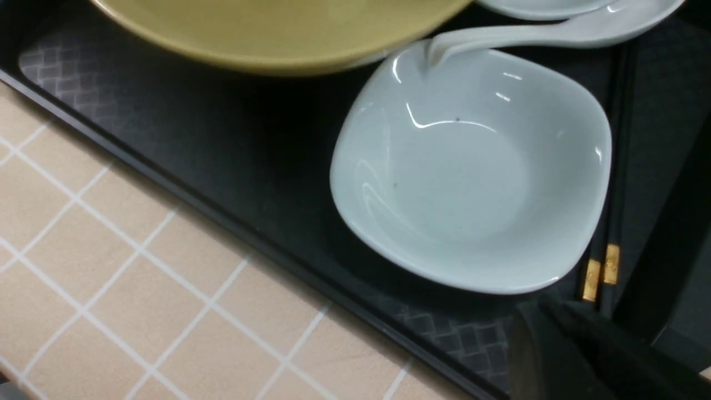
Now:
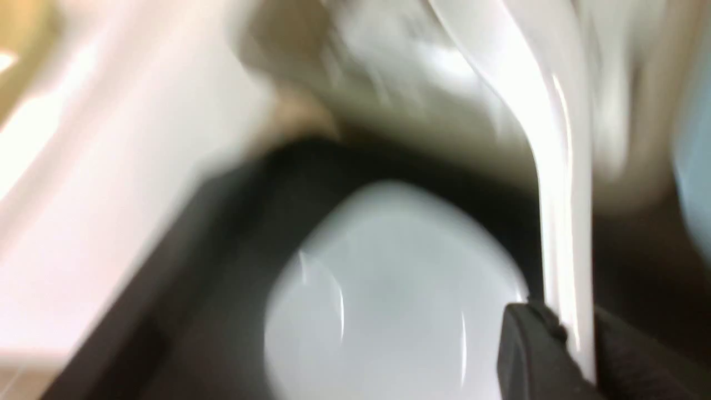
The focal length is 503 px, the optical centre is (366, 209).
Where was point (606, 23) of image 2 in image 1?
out of view
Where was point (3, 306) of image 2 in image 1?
out of view
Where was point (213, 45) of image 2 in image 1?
out of view
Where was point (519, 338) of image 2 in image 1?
on the gripper
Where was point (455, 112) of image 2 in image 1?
out of view
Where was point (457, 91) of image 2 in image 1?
out of view
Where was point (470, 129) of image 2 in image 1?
out of view
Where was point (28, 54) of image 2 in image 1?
out of view
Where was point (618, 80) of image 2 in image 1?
out of view
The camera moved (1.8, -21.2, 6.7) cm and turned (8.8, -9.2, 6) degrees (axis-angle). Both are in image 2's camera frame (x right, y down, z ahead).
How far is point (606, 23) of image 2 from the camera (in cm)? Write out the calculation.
In image 1: out of view, so can't triangulate
Depth by eye ≈ 27.7 cm
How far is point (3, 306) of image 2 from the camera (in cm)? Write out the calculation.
In image 1: out of view, so can't triangulate
Depth by eye ≈ 35.3 cm
